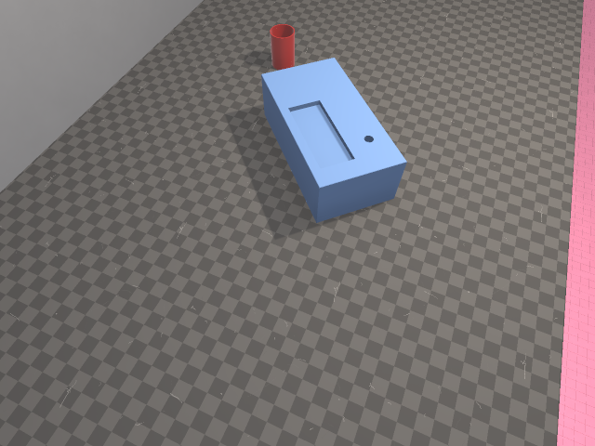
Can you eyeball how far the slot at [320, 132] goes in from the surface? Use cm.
0.7
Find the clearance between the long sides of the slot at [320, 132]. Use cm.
4.3
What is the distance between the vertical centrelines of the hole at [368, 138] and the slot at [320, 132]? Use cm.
5.9
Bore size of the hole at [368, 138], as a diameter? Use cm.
1.2
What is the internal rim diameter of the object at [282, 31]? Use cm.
3.6
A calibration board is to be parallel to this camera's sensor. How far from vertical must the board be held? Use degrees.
57
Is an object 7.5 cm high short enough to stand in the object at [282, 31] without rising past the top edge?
no
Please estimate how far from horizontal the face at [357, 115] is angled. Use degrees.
0
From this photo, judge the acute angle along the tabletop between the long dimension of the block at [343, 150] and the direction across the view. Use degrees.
69
